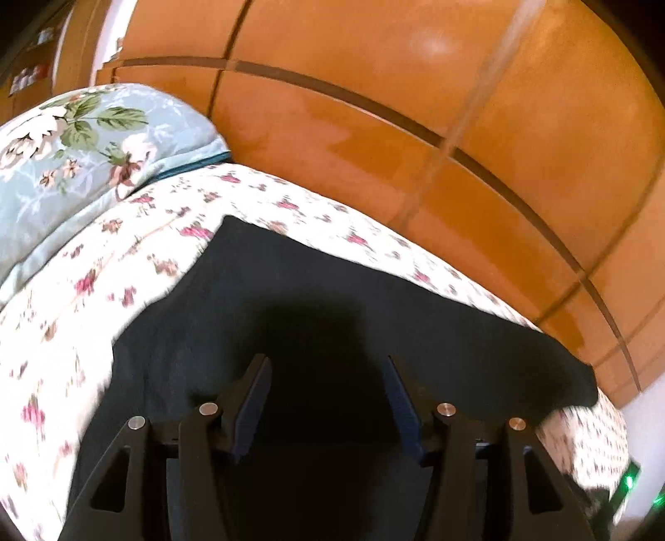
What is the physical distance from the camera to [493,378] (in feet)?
0.787

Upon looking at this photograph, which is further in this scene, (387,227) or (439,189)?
(387,227)

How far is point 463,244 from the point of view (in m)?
0.380

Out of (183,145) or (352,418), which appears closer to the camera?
(352,418)

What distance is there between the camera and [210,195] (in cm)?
26.4

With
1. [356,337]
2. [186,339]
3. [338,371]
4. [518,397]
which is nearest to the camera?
[186,339]

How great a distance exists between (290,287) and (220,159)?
0.268 meters

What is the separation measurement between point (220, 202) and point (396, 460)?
303 millimetres

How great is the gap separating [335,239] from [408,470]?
0.810 ft

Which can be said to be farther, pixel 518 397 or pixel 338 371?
pixel 518 397

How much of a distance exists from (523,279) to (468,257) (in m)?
0.128

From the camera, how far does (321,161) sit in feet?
1.195

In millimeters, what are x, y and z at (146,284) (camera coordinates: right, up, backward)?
(-145, 4, -168)

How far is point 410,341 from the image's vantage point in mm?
229

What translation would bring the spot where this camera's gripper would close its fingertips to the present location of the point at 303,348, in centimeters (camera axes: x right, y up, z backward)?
(-1.8, -0.8, -5.5)

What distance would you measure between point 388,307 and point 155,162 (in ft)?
1.116

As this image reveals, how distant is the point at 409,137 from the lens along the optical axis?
0.304 metres

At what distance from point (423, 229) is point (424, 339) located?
222 mm

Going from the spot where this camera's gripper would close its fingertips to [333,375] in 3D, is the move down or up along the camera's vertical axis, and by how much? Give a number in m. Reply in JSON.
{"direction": "down", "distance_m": 0.028}

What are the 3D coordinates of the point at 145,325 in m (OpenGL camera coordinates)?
(-0.129, -0.025, -0.146)

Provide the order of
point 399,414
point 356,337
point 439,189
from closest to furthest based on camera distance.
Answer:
point 399,414
point 356,337
point 439,189

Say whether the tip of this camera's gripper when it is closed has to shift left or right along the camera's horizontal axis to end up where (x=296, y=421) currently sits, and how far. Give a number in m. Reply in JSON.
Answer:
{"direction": "left", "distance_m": 0.020}

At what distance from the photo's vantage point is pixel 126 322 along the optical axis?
143mm

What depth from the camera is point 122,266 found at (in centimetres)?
16.6

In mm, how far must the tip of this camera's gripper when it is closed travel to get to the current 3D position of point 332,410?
57

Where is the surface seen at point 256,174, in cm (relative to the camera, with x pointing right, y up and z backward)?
(-10.2, 16.6, -33.4)

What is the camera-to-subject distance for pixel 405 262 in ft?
1.056
